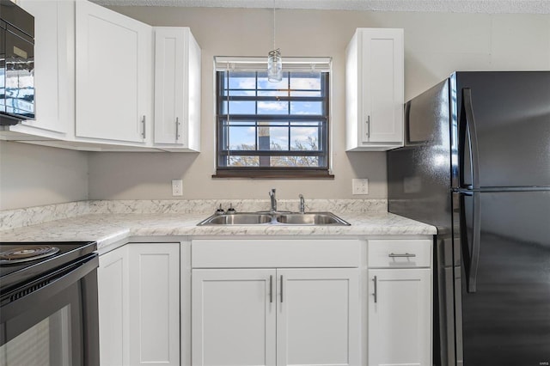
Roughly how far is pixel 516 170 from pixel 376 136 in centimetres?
77

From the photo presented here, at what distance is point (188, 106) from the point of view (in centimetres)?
194

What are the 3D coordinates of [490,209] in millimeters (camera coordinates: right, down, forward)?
(1038, 126, 1385)

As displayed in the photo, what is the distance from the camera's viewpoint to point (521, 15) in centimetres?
228

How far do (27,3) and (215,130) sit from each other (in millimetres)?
1233

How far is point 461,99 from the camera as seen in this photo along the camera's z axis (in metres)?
1.38

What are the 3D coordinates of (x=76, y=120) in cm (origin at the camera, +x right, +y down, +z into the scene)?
(-108, -34, 156)

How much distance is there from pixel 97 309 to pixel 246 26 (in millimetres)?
2088

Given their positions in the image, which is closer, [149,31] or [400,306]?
[400,306]

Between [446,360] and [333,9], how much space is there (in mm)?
2434

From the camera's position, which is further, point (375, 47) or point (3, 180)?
point (375, 47)

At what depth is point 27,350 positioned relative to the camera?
2.73ft

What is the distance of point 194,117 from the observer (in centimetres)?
207

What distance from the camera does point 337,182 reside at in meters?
2.26

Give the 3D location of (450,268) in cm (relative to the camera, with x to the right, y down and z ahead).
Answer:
(90, 44, 147)

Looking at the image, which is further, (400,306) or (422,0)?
(422,0)

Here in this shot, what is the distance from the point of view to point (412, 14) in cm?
225

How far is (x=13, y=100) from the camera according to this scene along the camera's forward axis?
1079 mm

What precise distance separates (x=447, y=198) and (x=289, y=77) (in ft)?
4.86

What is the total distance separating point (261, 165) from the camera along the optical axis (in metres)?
2.32

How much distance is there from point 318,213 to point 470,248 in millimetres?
976
